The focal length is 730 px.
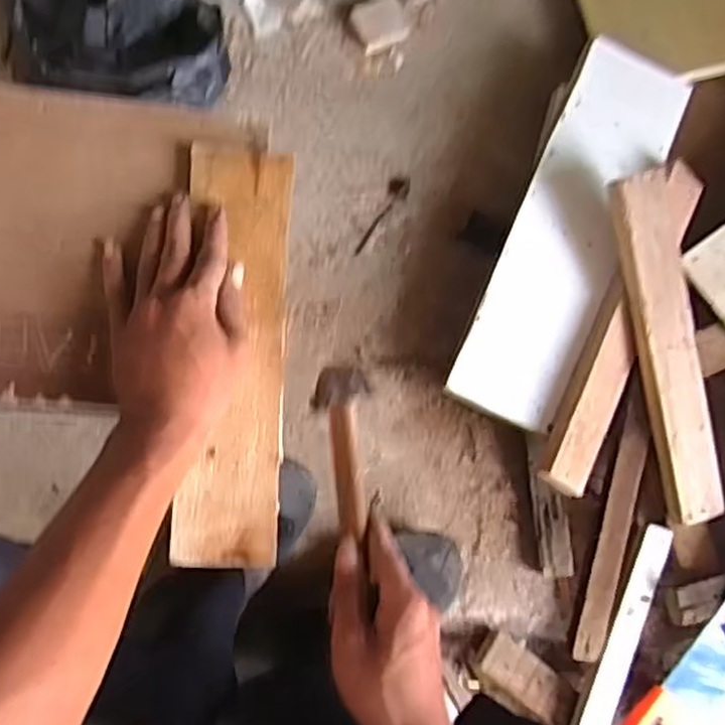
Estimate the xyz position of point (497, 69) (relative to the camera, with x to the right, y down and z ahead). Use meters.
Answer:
(0.138, -0.308, 0.849)

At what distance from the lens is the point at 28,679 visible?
0.958 ft

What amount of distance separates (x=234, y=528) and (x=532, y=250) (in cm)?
43.0

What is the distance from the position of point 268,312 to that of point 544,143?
427mm

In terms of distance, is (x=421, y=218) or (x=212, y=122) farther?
(x=421, y=218)

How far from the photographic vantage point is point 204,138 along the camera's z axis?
528 mm

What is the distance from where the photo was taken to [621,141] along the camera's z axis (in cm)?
80.4

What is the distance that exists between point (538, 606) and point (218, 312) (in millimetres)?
474

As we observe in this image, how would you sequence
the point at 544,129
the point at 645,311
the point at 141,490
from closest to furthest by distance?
the point at 141,490 < the point at 645,311 < the point at 544,129

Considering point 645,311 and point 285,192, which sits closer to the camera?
point 285,192

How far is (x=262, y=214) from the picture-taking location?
523 millimetres

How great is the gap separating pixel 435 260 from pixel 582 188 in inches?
5.90

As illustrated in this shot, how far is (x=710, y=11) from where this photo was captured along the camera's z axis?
886 mm

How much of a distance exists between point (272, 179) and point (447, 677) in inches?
20.33

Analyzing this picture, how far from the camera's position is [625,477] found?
74.9cm

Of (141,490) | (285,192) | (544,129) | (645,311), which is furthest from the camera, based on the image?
(544,129)

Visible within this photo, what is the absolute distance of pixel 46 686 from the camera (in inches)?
11.73

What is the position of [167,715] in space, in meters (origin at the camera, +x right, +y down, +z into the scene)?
(-0.163, 0.296, 0.564)

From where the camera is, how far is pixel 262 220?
52.2 centimetres

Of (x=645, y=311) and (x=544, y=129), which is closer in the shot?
(x=645, y=311)

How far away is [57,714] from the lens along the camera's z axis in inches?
11.91

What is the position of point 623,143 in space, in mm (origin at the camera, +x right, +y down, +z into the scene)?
(256, -214, 805)

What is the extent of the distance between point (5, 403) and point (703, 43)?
810mm
